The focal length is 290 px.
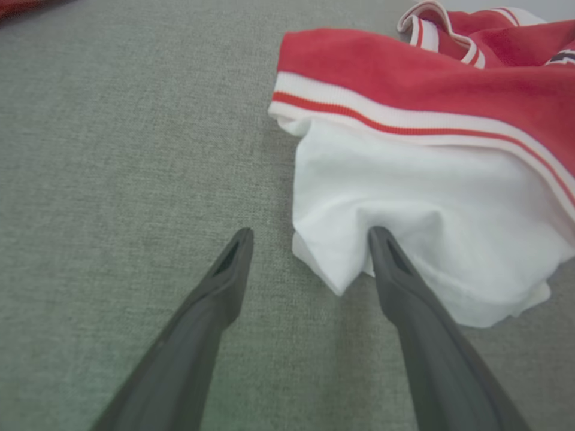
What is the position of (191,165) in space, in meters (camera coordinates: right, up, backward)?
(-0.043, 0.022, -0.135)

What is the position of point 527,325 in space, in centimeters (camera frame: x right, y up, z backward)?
(10.5, -4.8, -11.6)

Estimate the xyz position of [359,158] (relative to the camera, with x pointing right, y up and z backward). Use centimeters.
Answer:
(2.5, 2.0, -10.4)

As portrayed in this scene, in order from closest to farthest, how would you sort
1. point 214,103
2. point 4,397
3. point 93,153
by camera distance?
1. point 4,397
2. point 93,153
3. point 214,103

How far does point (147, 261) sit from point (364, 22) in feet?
0.791

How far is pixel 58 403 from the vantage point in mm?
89

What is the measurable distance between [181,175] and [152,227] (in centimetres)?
2.7

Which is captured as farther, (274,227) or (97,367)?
(274,227)

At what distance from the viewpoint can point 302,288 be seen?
11.4 centimetres

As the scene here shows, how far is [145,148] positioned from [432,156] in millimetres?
123

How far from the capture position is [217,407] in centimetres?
9.3

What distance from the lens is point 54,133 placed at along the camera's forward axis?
13.6cm

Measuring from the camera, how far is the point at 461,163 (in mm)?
106

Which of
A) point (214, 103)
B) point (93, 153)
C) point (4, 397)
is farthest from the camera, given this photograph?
point (214, 103)

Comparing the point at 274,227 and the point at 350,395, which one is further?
the point at 274,227

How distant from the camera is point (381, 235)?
3.81 inches

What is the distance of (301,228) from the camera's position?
10.3 cm

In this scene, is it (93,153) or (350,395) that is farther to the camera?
(93,153)

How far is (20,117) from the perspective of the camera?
139mm

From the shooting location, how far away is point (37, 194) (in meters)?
0.121

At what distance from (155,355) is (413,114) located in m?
0.117

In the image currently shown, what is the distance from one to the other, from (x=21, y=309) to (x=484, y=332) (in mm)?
174
